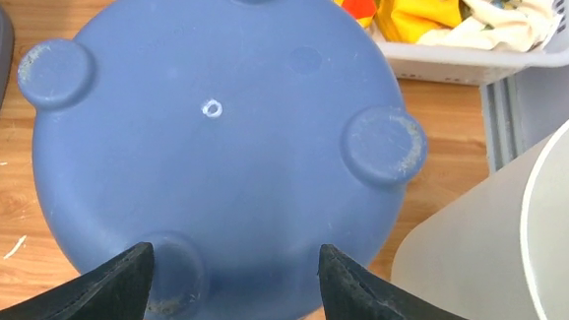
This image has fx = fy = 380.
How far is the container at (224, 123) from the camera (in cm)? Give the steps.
Physical span ≈ 17.7 cm
Opposite edges: (59, 243), (384, 61)
Apparent span = √((384 − 59)² + (243 − 61)²) = 372 px
Distance from the camera = focal length × physical span ÷ apparent span = 380 × 17.7 ÷ 372 = 18.1 cm
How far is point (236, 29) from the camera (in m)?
0.18
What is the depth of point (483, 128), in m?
0.45
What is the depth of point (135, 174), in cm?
17.0
